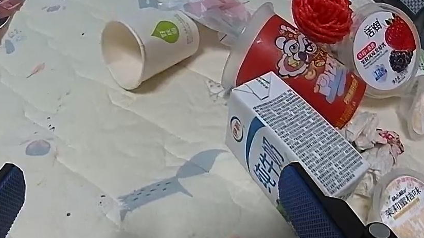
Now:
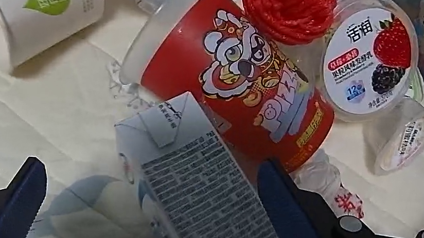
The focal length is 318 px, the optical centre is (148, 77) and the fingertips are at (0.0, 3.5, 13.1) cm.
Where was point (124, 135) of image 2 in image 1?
[238, 96]
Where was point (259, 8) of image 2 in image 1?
[304, 19]
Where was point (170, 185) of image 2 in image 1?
[272, 116]
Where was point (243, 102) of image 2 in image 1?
[305, 77]
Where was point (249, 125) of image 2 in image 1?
[311, 91]
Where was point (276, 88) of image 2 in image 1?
[324, 66]
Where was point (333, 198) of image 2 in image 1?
[376, 132]
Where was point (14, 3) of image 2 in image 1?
[145, 32]
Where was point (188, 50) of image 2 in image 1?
[266, 49]
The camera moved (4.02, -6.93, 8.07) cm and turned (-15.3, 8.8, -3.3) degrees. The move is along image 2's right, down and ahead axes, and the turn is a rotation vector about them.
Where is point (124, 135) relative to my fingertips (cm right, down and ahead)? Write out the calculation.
In image 1: (238, 96)
Lens distortion: small
With the camera's turn undone = (238, 96) rotated by (15.3, -8.8, 3.3) degrees = (189, 14)
Disparity in y = 14 - 135 = -121 px
Pixels from centre = 14 - 77 = -63 px
Depth = (focal length * move down - pixels from centre * move ahead) / disparity = (318 * (-6.93) - (-63) * 8.07) / (-121) = (-2203.74 - (-508.41)) / (-121) = -1695.33 / (-121) = 14.0 cm
Right of the camera = (x - centre x) * depth / focal length = (124 - 148) * 14.0 / 318 = -1.1 cm
Down from the camera = (y - centre y) * depth / focal length = (135 - 77) * 14.0 / 318 = 2.6 cm
From the fingertips = (right, down, depth) - fingertips = (-1.1, 2.6, 14.0) - (0.0, 3.5, 13.1) = (-1.1, -0.9, 0.9) cm
If I closed now, would that point be between the fingertips? maybe
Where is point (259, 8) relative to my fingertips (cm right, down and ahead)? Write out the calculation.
In image 1: (304, 19)
Lens distortion: noticeable, but triangulation still works here
With the camera's turn undone = (304, 19) rotated by (15.3, -8.8, 3.3) degrees = (263, -60)
Disparity in y = -60 - 8 = -68 px
Pixels from centre = -60 - 77 = -137 px
Depth = (focal length * move down - pixels from centre * move ahead) / disparity = (318 * (-6.93) - (-137) * 8.07) / (-68) = (-2203.74 - (-1105.59)) / (-68) = -1098.15 / (-68) = 16.1 cm
Right of the camera ≈ 5.9 cm
Down from the camera ≈ -3.7 cm
From the fingertips = (right, down, depth) - fingertips = (5.9, -3.7, 16.1) - (0.0, 3.5, 13.1) = (5.9, -7.2, 3.0) cm
If I closed now, would that point be between the fingertips? no
